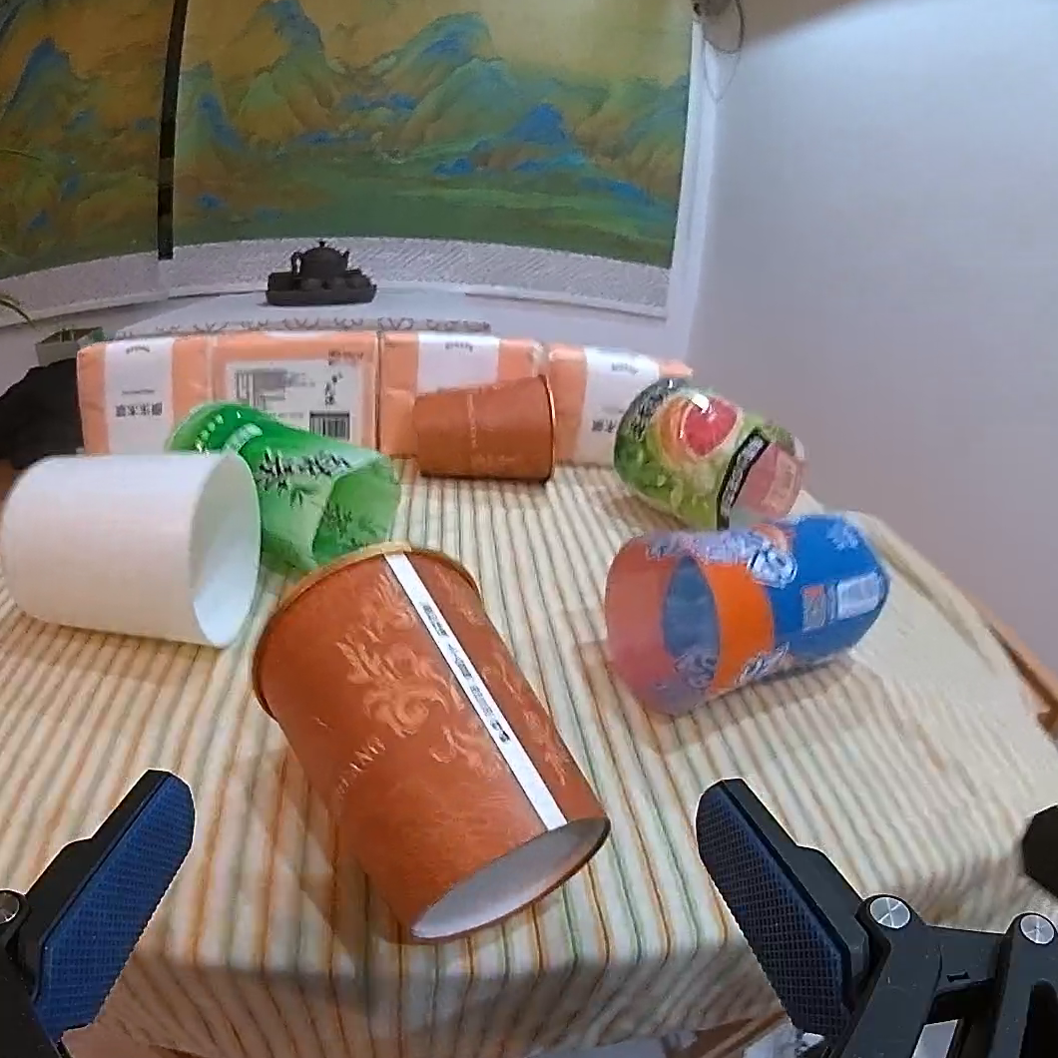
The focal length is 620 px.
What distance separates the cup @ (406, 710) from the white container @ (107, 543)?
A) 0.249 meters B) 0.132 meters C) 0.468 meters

B) 0.132 meters

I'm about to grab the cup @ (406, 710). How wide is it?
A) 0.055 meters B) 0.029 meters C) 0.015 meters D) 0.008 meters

A) 0.055 meters

